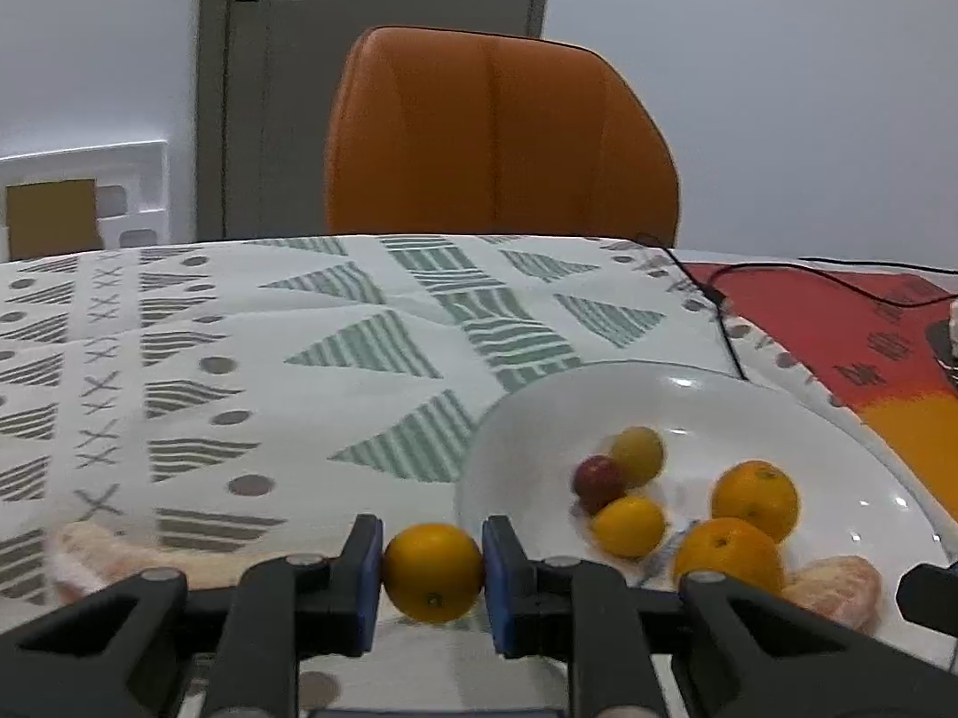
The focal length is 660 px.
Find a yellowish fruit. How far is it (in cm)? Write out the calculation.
Location: (637, 452)
Opposite edges: (625, 428), (653, 479)
Size in the image = sqrt((653 - 625)^2 + (479 - 428)^2) = 58 px
Real size: about 2.5 cm
Depth = focal length * real size / size in the image = 660 * 2.5 / 58 = 28.4 cm
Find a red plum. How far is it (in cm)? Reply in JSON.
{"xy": [597, 480], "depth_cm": 25.2}
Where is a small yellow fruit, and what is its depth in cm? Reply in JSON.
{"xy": [629, 526], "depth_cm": 23.3}
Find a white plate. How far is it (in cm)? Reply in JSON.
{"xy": [833, 437], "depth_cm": 27.2}
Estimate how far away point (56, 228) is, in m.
1.41
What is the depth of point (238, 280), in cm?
41.1
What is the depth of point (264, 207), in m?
1.63
